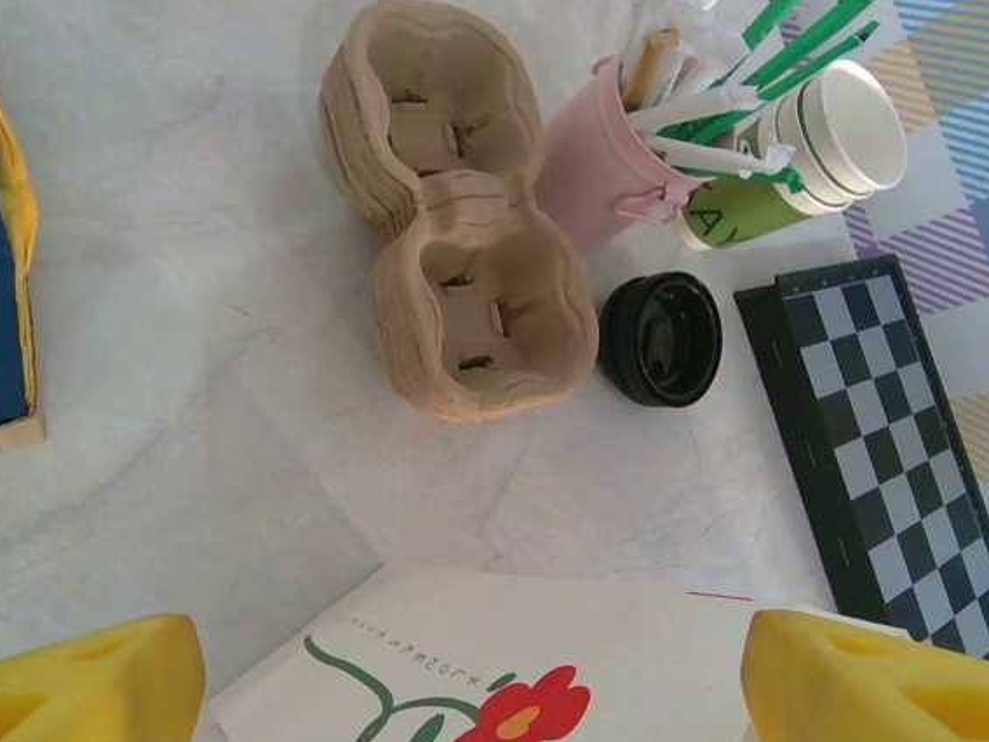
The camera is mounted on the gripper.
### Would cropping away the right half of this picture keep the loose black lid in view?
no

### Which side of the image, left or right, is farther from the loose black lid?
left

